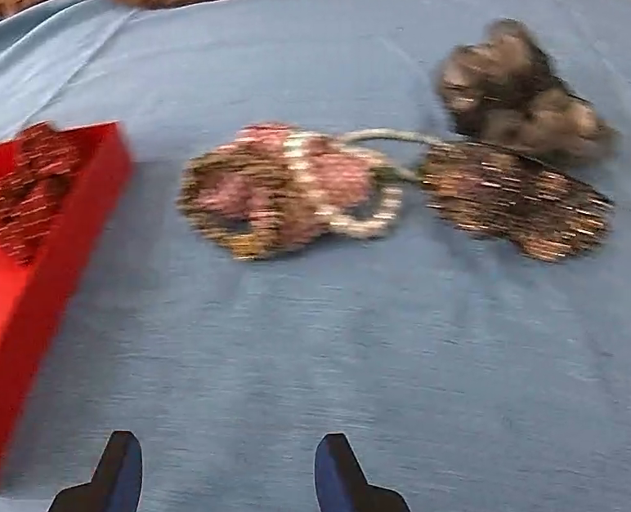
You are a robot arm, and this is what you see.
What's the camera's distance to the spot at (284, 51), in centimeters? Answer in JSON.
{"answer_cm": 40}
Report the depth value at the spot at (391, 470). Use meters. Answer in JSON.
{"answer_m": 0.17}
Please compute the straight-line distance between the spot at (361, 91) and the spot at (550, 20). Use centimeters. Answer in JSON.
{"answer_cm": 22}
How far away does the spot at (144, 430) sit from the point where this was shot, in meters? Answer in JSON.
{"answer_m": 0.19}
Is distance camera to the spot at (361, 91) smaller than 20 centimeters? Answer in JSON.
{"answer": false}
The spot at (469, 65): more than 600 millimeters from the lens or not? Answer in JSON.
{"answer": false}
